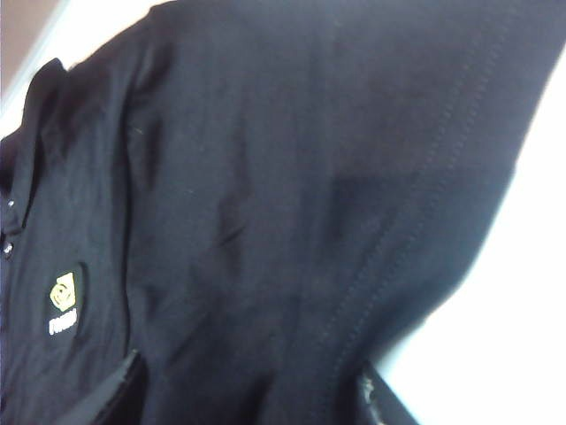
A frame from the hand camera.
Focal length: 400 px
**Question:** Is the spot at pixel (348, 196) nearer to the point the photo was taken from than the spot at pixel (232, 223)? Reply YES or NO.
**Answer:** YES

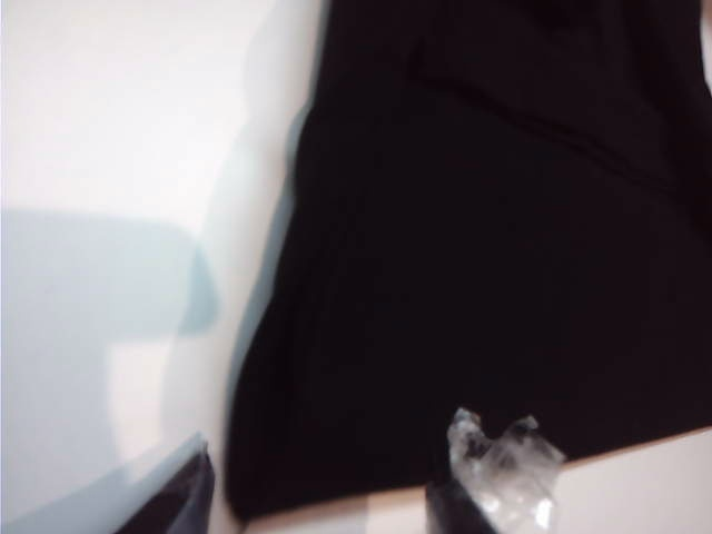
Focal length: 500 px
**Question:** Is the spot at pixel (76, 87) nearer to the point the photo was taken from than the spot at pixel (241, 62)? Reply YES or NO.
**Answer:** YES

